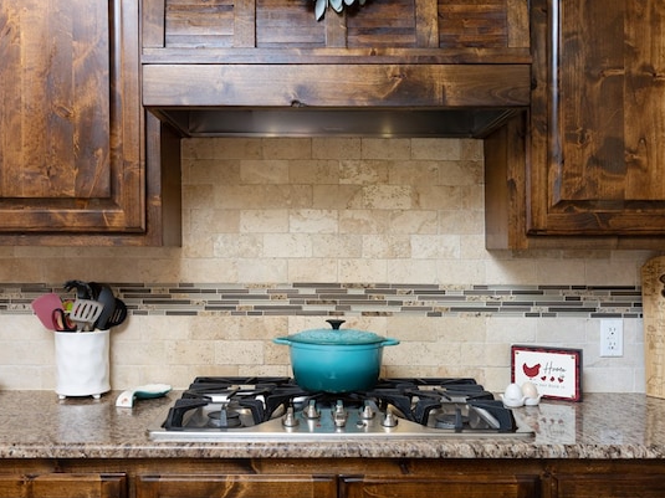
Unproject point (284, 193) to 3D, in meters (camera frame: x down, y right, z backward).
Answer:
(-0.19, -0.17, -2.16)

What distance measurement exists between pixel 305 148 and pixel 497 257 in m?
0.76

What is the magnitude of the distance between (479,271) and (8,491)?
1514mm

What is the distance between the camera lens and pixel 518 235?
182cm

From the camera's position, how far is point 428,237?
214cm

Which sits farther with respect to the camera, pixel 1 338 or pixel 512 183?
pixel 1 338

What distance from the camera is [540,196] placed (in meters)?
1.76

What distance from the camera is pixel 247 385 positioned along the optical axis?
2.01 meters

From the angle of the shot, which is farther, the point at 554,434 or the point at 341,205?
the point at 341,205

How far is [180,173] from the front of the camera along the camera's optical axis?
2.15 metres

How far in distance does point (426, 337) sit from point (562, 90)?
0.90 metres

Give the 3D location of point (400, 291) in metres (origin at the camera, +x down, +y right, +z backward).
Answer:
(0.14, 0.23, -2.14)

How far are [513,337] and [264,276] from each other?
2.88ft

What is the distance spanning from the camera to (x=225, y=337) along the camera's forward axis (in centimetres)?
215

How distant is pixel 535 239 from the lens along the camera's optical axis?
181 centimetres

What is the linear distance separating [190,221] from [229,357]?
1.58ft

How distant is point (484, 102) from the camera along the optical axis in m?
1.62

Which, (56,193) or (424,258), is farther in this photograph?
(424,258)

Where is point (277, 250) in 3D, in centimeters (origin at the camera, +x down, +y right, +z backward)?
(0, -19, -215)

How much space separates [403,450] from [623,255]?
3.69 feet

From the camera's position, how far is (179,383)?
216cm
